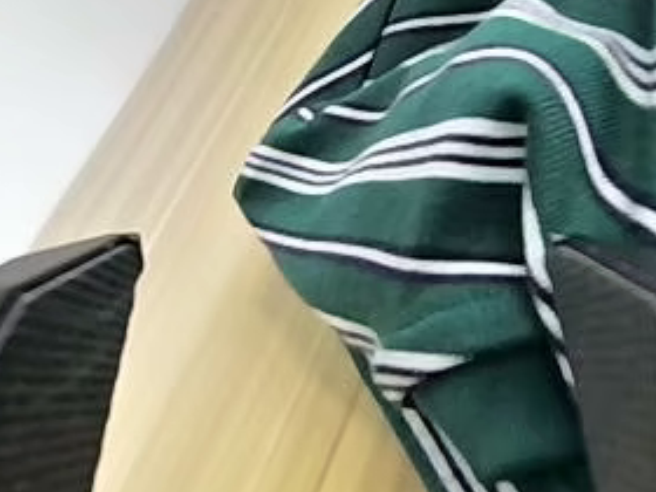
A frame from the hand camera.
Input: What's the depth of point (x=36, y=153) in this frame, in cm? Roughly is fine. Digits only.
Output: 65
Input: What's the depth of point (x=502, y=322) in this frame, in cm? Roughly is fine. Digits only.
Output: 12
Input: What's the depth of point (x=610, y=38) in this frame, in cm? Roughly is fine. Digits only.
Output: 12
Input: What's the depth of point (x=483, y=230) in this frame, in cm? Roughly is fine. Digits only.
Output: 12
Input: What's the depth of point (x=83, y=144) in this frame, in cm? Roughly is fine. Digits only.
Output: 68
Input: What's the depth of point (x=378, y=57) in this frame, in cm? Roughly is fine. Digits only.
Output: 22
